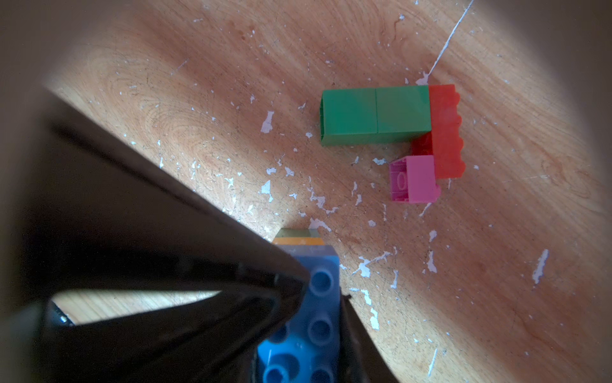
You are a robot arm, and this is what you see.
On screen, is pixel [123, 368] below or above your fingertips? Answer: below
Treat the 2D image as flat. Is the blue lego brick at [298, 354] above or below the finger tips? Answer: below
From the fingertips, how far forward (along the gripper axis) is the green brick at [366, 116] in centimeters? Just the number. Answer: 9.5
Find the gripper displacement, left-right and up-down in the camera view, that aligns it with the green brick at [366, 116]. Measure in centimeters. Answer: right 4.6 / up 6.2
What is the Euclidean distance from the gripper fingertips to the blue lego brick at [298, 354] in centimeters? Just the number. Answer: 2.0
